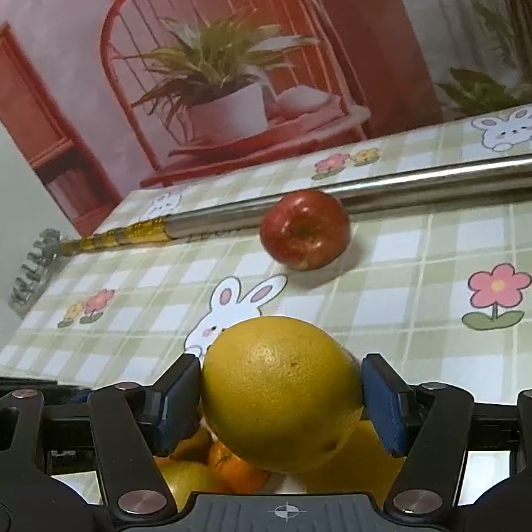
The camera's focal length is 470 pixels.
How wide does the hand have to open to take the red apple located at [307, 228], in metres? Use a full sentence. The physical width of the red apple located at [307, 228] comes out to 0.066 metres.
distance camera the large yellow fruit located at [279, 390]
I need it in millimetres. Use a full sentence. In camera coordinates, the large yellow fruit located at [279, 390] has a depth of 118 millimetres.
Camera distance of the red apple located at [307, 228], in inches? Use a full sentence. The red apple located at [307, 228] lies at roughly 13.9 inches from the camera.
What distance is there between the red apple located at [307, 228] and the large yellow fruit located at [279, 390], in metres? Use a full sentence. The distance from the red apple located at [307, 228] to the large yellow fruit located at [279, 390] is 0.242 metres.
